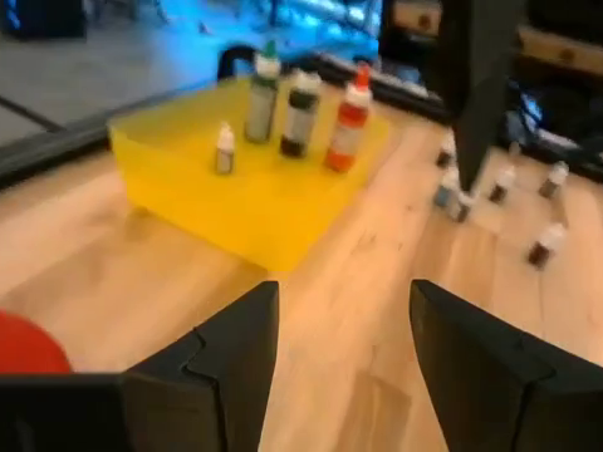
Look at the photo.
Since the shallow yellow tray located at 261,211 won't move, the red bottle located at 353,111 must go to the left in the image to meet it.
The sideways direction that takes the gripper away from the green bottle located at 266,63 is right.
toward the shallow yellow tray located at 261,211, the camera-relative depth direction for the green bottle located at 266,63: closer
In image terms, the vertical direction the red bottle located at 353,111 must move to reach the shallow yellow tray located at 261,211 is down.
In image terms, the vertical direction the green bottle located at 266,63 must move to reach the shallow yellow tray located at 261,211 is down.
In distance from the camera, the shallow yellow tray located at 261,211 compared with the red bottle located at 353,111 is closer.
